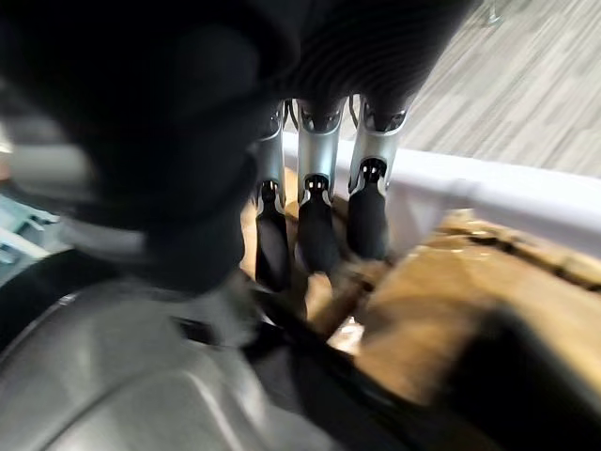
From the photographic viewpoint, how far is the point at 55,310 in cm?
9.8

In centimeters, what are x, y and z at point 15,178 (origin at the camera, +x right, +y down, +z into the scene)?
(-5.0, -1.0, 5.1)

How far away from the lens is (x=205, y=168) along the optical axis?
0.168ft

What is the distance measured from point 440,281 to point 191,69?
9.6cm

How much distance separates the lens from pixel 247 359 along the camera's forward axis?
0.10m

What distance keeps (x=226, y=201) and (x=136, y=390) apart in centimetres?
7.6

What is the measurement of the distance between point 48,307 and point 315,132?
0.367ft

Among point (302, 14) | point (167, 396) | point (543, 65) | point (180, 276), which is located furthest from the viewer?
point (543, 65)

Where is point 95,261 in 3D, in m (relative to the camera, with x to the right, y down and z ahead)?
(-0.073, 0.010, 0.106)

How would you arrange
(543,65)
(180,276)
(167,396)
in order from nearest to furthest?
1. (180,276)
2. (167,396)
3. (543,65)

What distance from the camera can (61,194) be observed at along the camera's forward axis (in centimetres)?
5.0

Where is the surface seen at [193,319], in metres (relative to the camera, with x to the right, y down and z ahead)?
(-0.030, 0.026, 0.088)

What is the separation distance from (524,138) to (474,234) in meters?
0.72

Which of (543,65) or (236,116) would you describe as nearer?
(236,116)

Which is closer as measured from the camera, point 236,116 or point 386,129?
point 236,116

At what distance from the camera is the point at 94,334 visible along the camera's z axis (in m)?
0.10

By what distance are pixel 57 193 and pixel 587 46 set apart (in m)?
1.16

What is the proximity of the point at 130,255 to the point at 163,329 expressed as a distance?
0.05 m

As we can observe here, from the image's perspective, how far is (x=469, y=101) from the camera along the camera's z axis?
76.9cm

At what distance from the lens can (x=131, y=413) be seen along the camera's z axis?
0.09 m

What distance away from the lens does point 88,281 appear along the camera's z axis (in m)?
0.10

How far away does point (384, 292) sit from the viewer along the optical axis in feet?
0.34

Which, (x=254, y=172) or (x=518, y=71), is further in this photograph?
(x=518, y=71)
